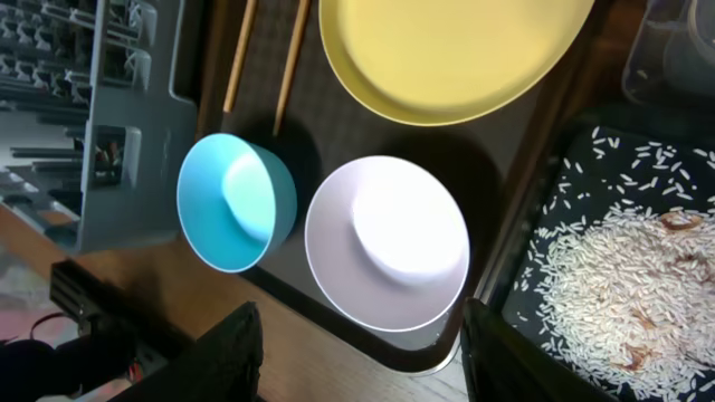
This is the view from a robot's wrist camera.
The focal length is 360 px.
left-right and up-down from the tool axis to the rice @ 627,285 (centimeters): right 16.2, then down 6.4
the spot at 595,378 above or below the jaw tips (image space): below
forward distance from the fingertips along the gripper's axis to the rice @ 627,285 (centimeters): 10.2
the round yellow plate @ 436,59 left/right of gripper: right
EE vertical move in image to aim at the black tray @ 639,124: up
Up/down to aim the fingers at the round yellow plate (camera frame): up
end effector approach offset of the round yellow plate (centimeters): 20.9
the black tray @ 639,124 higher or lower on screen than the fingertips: higher
